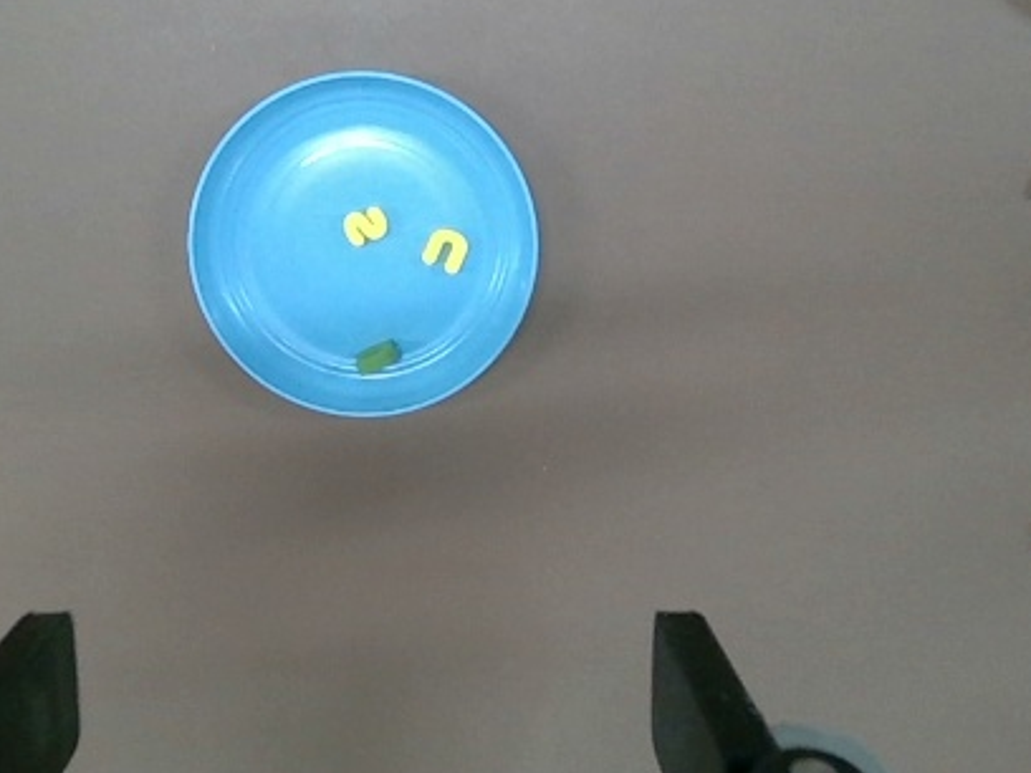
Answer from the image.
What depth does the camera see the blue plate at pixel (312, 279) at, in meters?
Roughly 0.573 m from the viewpoint.
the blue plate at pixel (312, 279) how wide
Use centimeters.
19.6 cm wide.
